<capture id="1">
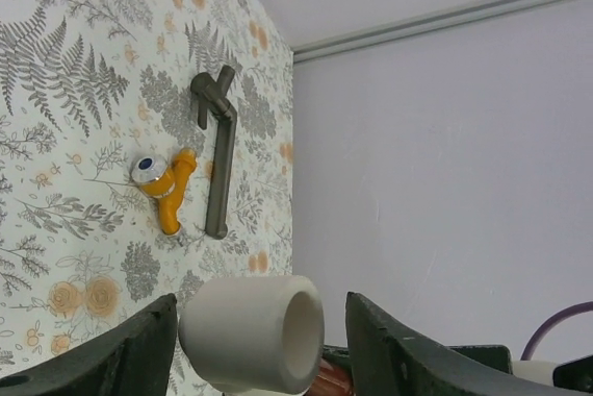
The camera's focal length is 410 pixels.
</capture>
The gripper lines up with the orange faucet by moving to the left.
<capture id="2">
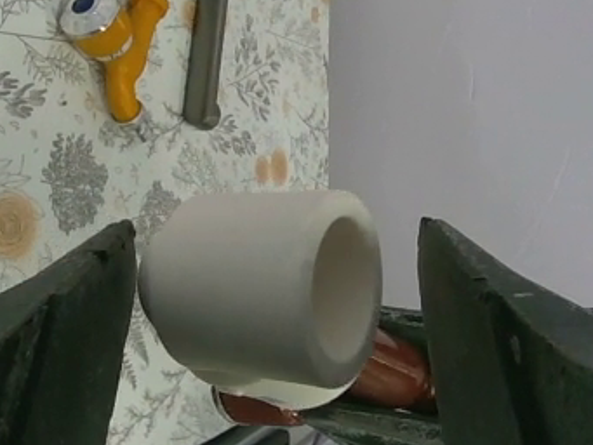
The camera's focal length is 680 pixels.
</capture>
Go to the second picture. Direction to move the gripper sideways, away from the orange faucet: right.
